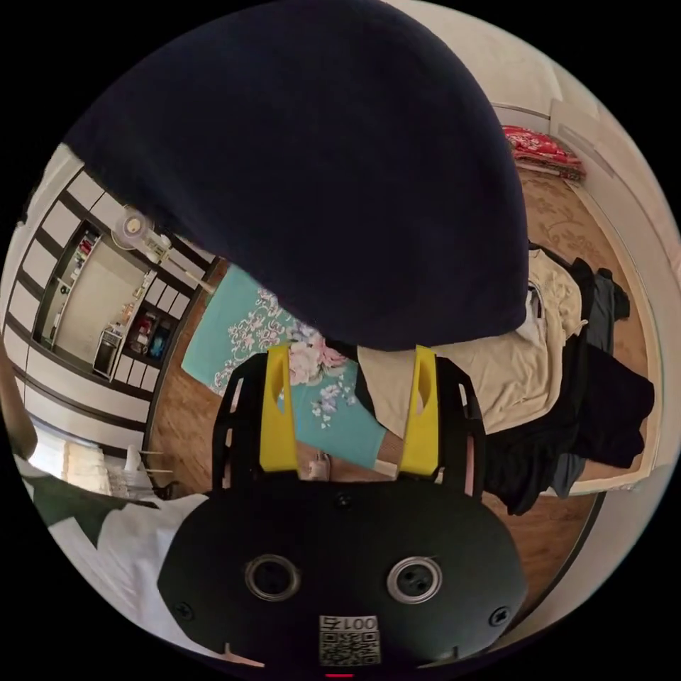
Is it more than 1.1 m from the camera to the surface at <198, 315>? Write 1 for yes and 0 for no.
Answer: 1
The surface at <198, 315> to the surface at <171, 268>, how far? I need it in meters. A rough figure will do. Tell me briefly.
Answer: 0.9 m
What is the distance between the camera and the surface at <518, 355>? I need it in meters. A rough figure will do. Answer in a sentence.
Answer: That's 0.3 m.
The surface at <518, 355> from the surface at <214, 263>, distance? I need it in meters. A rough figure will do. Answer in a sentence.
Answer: It's about 3.8 m.
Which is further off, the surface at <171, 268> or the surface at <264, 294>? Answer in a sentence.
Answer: The surface at <171, 268> is farther.
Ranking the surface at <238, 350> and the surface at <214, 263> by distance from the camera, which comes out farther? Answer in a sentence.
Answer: The surface at <214, 263> sits farther back.
